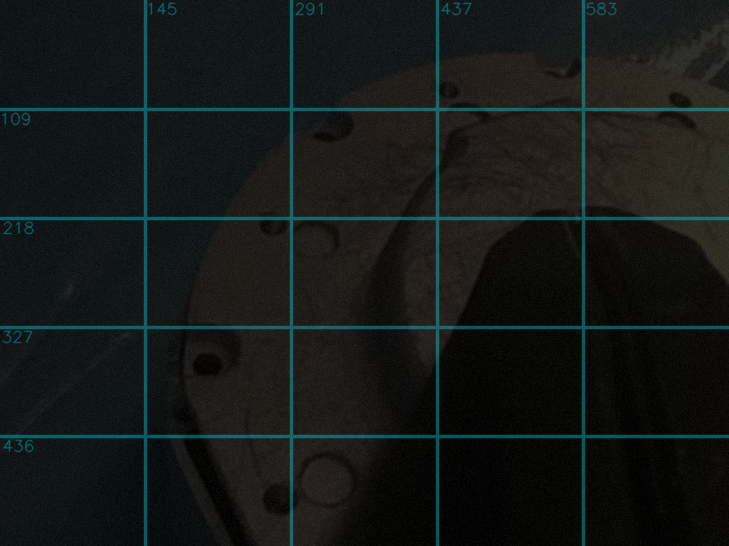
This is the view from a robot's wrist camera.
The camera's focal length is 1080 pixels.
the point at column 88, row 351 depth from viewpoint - 0.146 meters.
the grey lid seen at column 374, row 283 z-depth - 0.114 meters.
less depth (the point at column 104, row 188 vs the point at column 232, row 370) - The point at column 232, row 370.
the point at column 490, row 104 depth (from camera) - 0.133 meters.
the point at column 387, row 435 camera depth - 0.102 meters.
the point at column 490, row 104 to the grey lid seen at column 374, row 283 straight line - 0.033 meters.
